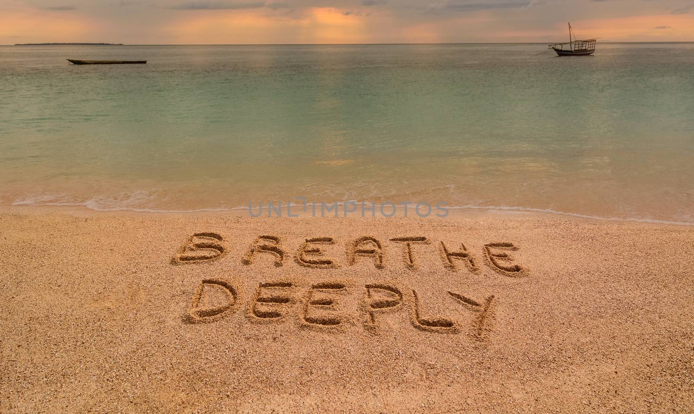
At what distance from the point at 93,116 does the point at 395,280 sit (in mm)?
14105

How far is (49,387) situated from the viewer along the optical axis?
104 inches

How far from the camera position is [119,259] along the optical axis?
13.9 ft

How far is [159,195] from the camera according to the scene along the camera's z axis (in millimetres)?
6414

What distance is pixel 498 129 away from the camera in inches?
442

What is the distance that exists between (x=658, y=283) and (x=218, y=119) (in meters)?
12.3

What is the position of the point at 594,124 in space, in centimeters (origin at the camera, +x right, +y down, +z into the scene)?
(758, -252, 1161)

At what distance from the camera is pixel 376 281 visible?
12.4ft

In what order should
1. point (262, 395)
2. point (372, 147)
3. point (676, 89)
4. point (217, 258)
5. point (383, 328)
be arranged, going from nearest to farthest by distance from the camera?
point (262, 395)
point (383, 328)
point (217, 258)
point (372, 147)
point (676, 89)

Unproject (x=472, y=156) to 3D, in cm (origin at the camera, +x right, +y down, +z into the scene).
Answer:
(280, -114, 845)

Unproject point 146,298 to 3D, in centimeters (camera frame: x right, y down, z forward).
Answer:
(-189, 86, 356)

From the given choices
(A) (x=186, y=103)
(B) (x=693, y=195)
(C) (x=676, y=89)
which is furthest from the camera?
(C) (x=676, y=89)

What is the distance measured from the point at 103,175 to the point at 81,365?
5482mm

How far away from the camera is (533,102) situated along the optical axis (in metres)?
16.6

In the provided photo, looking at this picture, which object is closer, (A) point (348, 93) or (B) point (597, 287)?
(B) point (597, 287)

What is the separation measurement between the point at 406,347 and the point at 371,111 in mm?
12721

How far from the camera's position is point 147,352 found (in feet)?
9.60

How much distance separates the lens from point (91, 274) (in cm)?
395

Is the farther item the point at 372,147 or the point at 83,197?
the point at 372,147

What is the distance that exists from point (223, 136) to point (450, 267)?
8217mm

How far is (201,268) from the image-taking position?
13.3 ft

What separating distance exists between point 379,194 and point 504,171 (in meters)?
2.77
